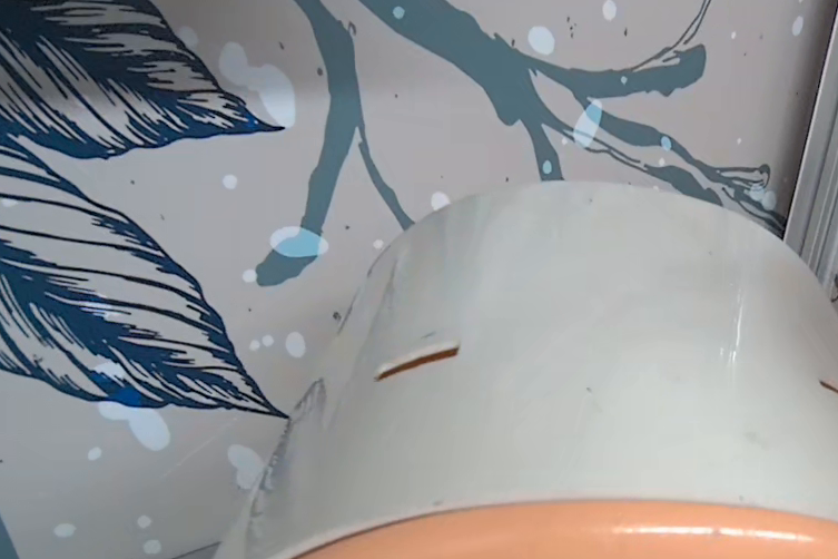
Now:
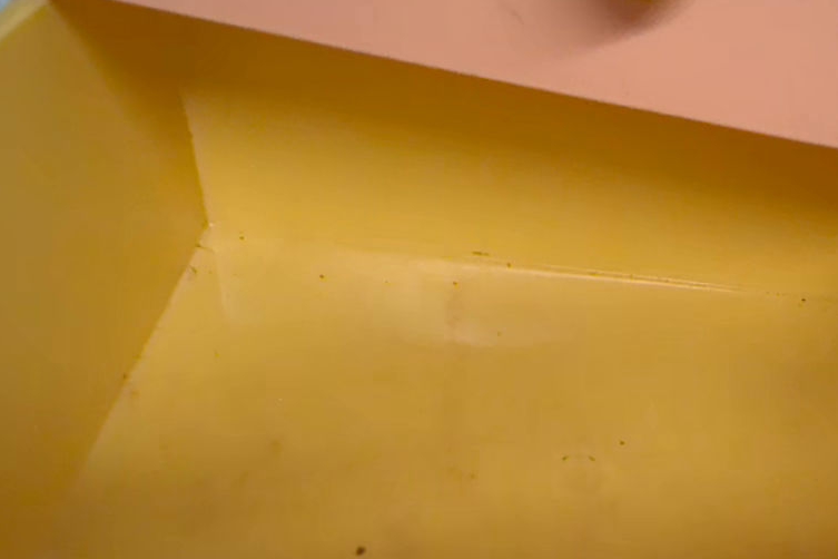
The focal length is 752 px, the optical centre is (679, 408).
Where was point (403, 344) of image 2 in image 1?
out of view
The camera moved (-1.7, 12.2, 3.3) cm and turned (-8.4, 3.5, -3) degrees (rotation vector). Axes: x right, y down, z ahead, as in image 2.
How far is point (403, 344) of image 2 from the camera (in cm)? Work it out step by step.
In image 1: out of view, so can't triangulate
Depth by eye ≈ 19.6 cm
